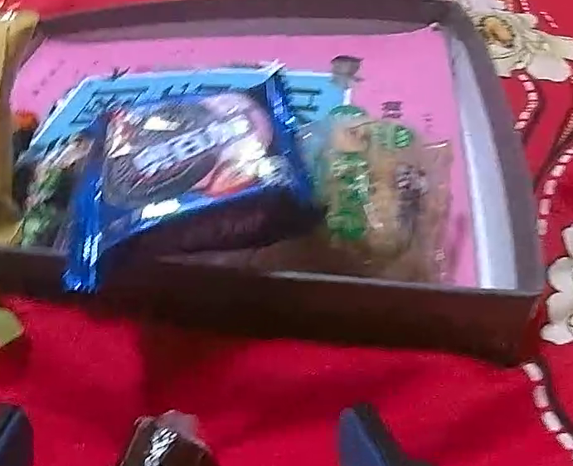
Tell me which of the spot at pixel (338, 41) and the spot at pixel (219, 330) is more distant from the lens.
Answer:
the spot at pixel (338, 41)
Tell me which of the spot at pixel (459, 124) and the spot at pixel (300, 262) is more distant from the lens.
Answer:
the spot at pixel (459, 124)
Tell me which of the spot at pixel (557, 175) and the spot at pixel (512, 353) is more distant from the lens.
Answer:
the spot at pixel (557, 175)
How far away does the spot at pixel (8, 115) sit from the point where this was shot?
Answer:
18 cm
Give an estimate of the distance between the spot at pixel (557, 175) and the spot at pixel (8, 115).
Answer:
23 cm
